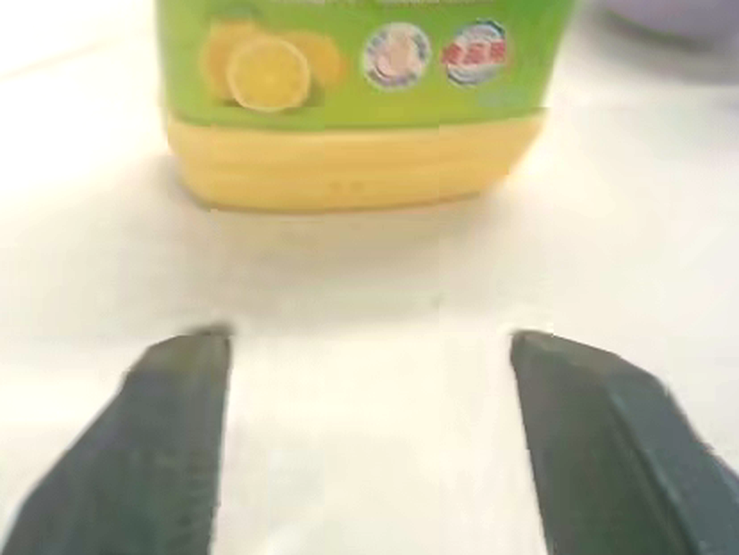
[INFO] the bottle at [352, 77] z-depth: 21.3 centimeters
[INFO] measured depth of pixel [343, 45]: 20.7 centimeters
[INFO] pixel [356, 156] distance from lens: 23.3 centimeters
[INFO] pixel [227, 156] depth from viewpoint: 22.3 centimeters
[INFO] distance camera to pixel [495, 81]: 22.0 centimeters
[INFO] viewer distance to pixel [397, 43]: 20.9 centimeters
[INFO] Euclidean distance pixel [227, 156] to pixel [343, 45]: 5.0 centimeters
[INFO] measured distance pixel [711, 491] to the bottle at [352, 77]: 17.3 centimeters
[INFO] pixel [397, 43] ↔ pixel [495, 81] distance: 3.3 centimeters
